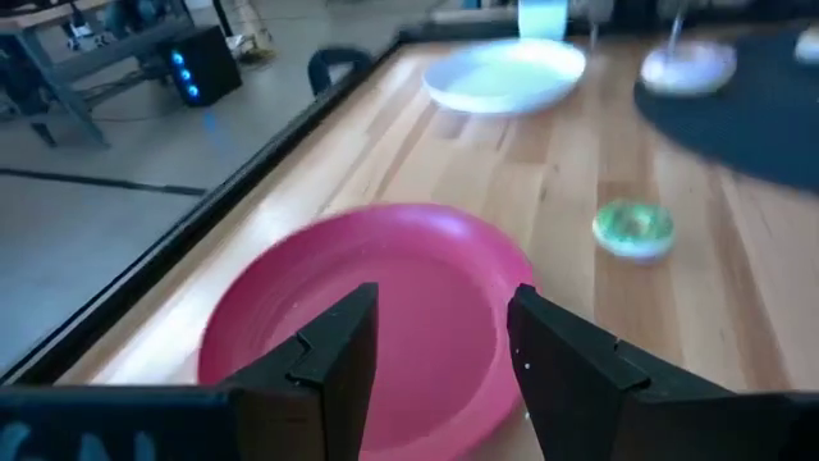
<question>Would the white-frosted donut seen at (686, 72) appear on the right or left if this photo were shown mirrored?</question>
<answer>left</answer>
<question>Is the white-frosted donut seen at (686, 72) more or less of a hazard to an arm working on the left side of the view than to one on the right?</question>
<answer>less</answer>
<question>If pixel size alone were used to judge real size, would that method underestimate or overestimate the tiny green donut seen at (632, 226) relative to the white-frosted donut seen at (686, 72)?</question>
<answer>overestimate</answer>
<question>A person stands in front of the camera, facing it. Which of their hands, left or right, is nearer to the tiny green donut seen at (632, 226)?</question>
<answer>left</answer>
<question>In 'the white-frosted donut seen at (686, 72) is ___ the camera than the tiny green donut seen at (632, 226)', which phrase, farther from or closer to, would make the sentence right?</question>
<answer>farther from</answer>
<question>If only the gripper can be moved, which way, right or left, should it go in the camera image to line up with the tiny green donut seen at (632, 226)?</question>
<answer>right</answer>
